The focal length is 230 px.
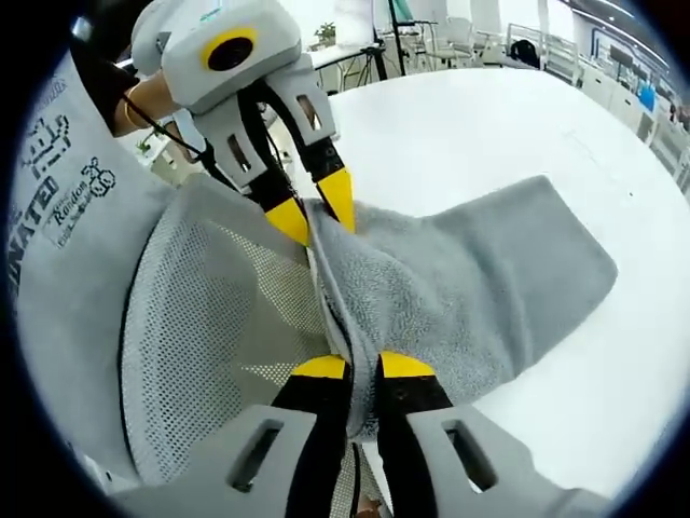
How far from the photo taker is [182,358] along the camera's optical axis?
13.6 centimetres

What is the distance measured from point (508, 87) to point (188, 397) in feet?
2.971

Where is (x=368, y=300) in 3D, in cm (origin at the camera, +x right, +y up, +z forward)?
(0.6, -2.6, 12.0)

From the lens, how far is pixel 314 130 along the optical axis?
126 mm

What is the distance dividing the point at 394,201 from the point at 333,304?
0.209 metres

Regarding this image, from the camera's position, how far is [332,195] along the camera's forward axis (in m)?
0.138

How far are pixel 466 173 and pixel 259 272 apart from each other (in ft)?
0.993

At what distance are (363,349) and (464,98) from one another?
0.581m

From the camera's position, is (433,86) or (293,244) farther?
(433,86)

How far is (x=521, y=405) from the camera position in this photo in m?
0.135

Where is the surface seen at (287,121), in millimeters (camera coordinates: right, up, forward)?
(-45, 84, 125)

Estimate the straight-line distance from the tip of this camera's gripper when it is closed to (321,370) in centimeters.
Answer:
5.0

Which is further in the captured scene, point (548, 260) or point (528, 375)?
point (548, 260)

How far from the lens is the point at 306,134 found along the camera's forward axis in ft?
0.406

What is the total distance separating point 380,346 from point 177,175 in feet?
11.335

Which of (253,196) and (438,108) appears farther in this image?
(438,108)

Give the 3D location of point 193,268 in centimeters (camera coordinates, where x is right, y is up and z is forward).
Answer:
(-15.6, -1.5, 17.7)

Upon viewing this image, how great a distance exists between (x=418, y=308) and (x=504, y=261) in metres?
0.125

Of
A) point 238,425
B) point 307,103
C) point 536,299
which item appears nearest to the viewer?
point 238,425

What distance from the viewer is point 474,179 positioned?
0.279 m

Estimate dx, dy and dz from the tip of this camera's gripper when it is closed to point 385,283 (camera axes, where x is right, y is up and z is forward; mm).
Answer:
(4, 38, 2)

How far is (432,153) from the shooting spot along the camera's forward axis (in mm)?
325

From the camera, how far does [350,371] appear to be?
9.2cm

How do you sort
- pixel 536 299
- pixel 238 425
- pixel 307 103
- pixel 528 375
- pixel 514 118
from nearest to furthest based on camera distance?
pixel 238 425 → pixel 307 103 → pixel 528 375 → pixel 536 299 → pixel 514 118

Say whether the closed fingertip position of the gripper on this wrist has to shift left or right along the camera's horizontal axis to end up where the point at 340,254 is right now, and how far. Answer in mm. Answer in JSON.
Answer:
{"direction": "left", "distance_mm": 21}

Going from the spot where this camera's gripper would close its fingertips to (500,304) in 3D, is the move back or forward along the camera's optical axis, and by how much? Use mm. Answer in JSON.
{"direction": "forward", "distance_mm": 59}

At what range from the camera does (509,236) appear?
20.1 cm
